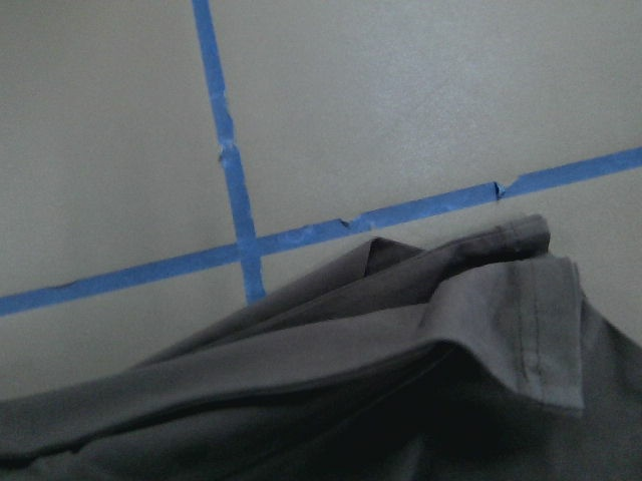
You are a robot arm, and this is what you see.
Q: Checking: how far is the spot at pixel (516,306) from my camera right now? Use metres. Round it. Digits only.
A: 0.20
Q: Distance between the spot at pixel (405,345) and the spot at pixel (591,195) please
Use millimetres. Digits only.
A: 118
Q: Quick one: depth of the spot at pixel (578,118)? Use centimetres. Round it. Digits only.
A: 24
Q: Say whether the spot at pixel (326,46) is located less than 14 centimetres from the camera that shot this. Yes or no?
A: No.
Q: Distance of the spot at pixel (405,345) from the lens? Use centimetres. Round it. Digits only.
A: 20
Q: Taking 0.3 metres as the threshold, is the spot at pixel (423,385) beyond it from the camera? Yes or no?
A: No.
